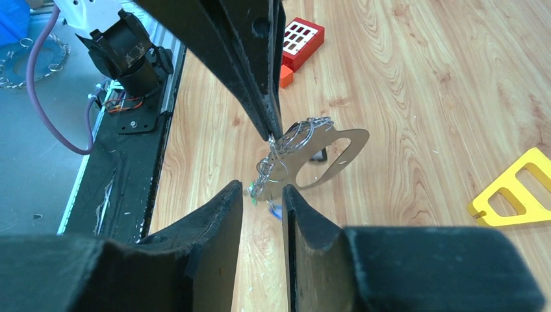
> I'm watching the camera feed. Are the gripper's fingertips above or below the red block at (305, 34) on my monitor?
In the picture, the gripper's fingertips are below the red block at (305, 34).
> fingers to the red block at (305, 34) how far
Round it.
Around 43 centimeters to the red block at (305, 34).
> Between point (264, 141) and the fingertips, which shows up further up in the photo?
In the photo, point (264, 141) appears further up.
